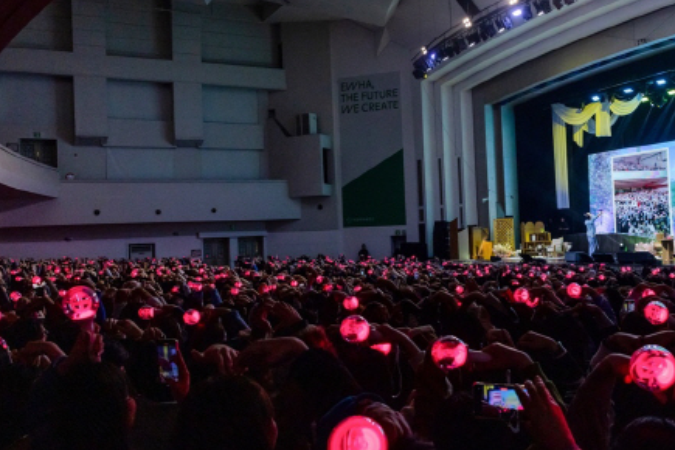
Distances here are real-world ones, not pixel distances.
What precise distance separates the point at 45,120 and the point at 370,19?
12970mm

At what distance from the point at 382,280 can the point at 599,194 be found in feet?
64.0

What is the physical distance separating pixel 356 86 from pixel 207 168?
7181 millimetres

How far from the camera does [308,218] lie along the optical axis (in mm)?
32258

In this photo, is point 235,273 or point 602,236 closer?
point 235,273

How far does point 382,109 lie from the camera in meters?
30.1

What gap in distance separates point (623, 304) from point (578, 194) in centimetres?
2112

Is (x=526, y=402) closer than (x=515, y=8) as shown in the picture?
Yes

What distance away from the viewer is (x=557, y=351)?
11.1ft

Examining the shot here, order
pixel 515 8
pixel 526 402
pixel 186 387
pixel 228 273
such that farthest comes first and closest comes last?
pixel 515 8
pixel 228 273
pixel 186 387
pixel 526 402

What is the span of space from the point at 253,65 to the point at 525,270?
23.8 meters

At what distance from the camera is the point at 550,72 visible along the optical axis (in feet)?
76.6

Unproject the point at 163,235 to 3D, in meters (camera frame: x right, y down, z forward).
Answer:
(-6.96, 0.40, 31.19)

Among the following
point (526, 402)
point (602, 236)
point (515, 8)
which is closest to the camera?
point (526, 402)

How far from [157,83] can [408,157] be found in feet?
35.5

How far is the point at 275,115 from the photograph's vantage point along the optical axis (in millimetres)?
33147

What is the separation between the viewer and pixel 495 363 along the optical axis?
240 cm

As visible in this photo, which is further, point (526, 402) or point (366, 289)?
point (366, 289)

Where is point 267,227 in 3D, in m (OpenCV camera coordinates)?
(-2.97, 0.09, 32.98)

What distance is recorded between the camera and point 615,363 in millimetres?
1985

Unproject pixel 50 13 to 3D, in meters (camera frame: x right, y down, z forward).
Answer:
(-10.79, -8.01, 29.35)

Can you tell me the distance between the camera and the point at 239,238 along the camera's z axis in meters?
32.4

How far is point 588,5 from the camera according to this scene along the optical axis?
19.2 meters
